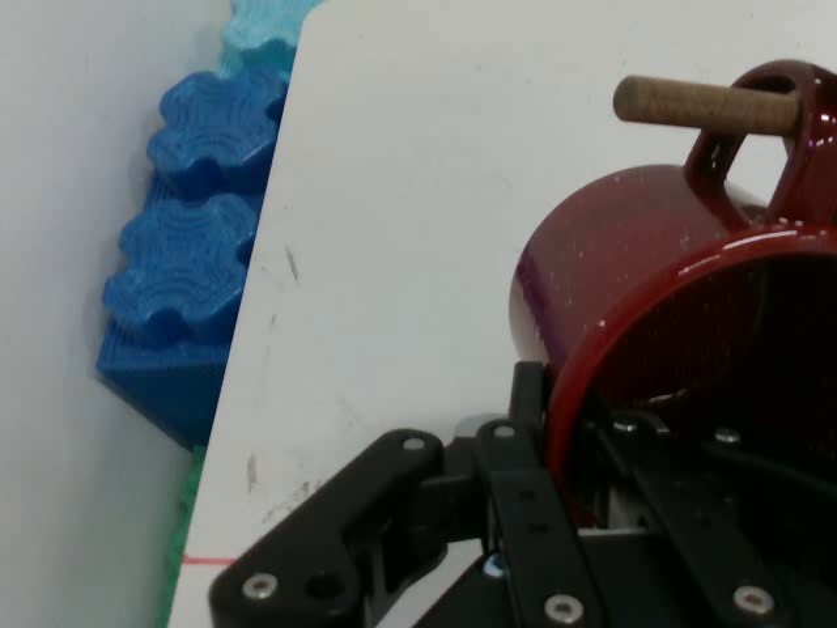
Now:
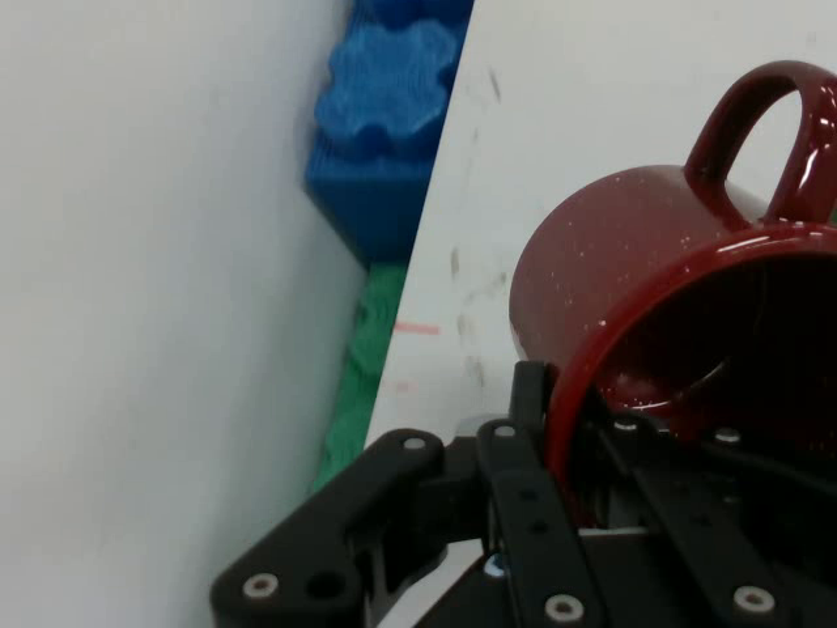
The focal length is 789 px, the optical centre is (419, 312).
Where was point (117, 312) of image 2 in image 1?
out of view
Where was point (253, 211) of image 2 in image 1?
[27, 418]
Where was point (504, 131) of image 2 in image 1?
[303, 314]
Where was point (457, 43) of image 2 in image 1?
[255, 219]
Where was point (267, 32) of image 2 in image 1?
[40, 218]
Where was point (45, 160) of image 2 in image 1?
out of view
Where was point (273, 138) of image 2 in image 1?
[54, 330]
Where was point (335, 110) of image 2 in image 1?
[125, 295]
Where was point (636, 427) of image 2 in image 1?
on the gripper
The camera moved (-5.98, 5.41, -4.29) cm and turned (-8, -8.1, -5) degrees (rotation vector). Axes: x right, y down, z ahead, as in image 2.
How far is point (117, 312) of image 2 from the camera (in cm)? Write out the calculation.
In image 1: out of view, so can't triangulate
Estimated depth ≈ 49.3 cm
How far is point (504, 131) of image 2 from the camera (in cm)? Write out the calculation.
In image 1: (303, 314)
Lens distortion: small
With the camera's turn undone = (303, 314) rotated by (8, 8.1, 5) degrees = (420, 198)
Parallax in x = 420 − 504 = -84 px
Pixels from centre = 420 − 419 = 1 px
Depth = (focal length × move right − pixels from centre × move ahead) ÷ parallax = (789 × (-5.98) − 1 × (-4.29)) ÷ (-84) = (-4718.22 − (-4.29)) ÷ (-84) = -4713.93 ÷ (-84) = 56.1 cm
